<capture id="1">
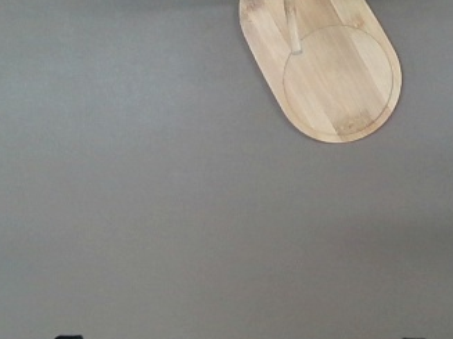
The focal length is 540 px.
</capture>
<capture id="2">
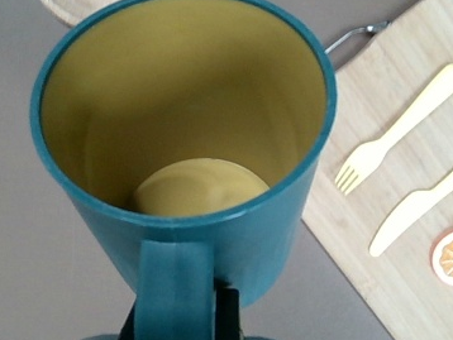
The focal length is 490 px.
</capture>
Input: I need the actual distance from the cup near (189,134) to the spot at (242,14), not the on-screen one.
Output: 63 mm
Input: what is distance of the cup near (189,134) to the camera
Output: 197 mm
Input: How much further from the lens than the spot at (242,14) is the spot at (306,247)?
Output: 341 mm
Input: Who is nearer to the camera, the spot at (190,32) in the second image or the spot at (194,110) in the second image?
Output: The spot at (190,32) in the second image
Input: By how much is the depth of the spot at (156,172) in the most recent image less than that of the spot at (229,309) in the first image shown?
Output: 419 mm
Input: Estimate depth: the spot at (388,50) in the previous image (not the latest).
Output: 568 mm
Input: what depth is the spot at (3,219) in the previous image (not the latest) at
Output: 649 mm
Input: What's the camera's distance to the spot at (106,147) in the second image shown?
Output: 174 mm
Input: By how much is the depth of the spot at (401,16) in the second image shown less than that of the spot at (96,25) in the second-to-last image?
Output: 157 mm
